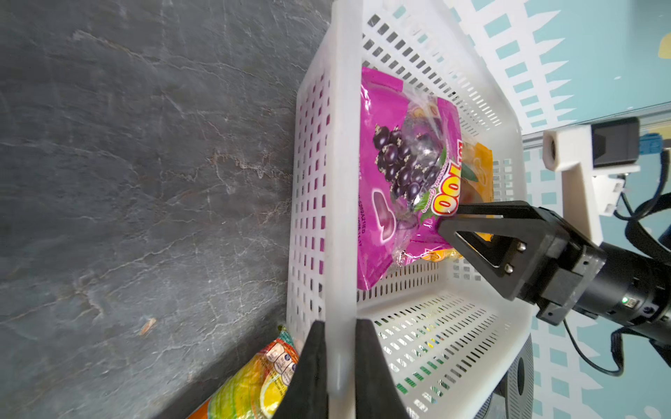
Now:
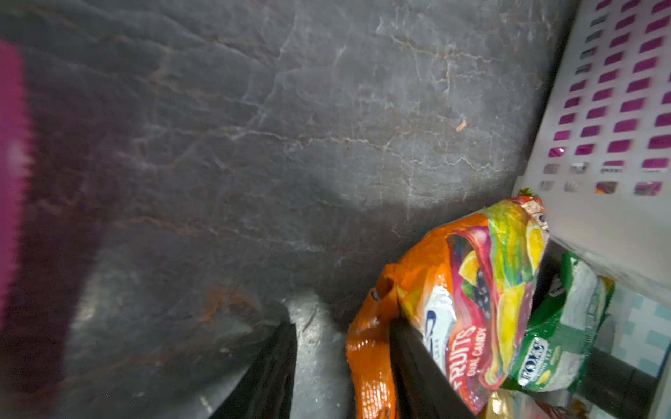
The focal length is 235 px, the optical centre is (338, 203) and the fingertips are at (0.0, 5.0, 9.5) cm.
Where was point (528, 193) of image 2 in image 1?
[280, 334]
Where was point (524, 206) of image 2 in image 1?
[268, 354]
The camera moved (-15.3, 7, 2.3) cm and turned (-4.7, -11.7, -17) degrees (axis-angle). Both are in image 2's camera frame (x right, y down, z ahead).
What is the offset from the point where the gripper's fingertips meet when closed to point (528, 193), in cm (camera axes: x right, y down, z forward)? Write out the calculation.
Match in image 1: (280, 334)
Lens distortion: small
Without the rotation = (280, 334) rotated by (4.7, 11.7, 17) degrees = (300, 291)
Parallax in x = 300 - 528 = -228 px
Pixels from centre = 300 - 338 = -38 px
Depth = (focal length × move right - pixels from centre × move ahead) / parallax = (235 × (-15.3) - (-38) × 2.3) / (-228) = (-3595.5 - (-87.4)) / (-228) = -3508.1 / (-228) = 15.4 cm
Right of the camera = (x - centre x) × depth / focal length = (528 - 338) × 15.4 / 235 = 12.5 cm
Down from the camera = (y - centre y) × depth / focal length = (193 - 203) × 15.4 / 235 = -0.7 cm
From the fingertips = (right, down, depth) - fingertips = (12.5, -0.7, 15.4) - (0.0, 5.0, 9.5) = (12.5, -5.7, 5.9) cm
Is that point where the fingertips would close? no
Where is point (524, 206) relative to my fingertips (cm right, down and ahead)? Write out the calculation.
Match in image 1: (268, 354)
Lens distortion: small
Without the rotation = (268, 354) rotated by (4.7, 11.7, 17) degrees = (285, 304)
Parallax in x = 285 - 524 = -239 px
Pixels from centre = 285 - 338 = -53 px
Depth = (focal length × move right - pixels from centre × move ahead) / parallax = (235 × (-15.3) - (-53) × 2.3) / (-239) = (-3595.5 - (-121.9)) / (-239) = -3473.6 / (-239) = 14.5 cm
Right of the camera = (x - centre x) × depth / focal length = (524 - 338) × 14.5 / 235 = 11.5 cm
Down from the camera = (y - centre y) × depth / focal length = (206 - 203) × 14.5 / 235 = 0.2 cm
From the fingertips = (right, down, depth) - fingertips = (11.5, 0.2, 14.5) - (0.0, 5.0, 9.5) = (11.5, -4.8, 5.0) cm
Is that point where the fingertips would close? no
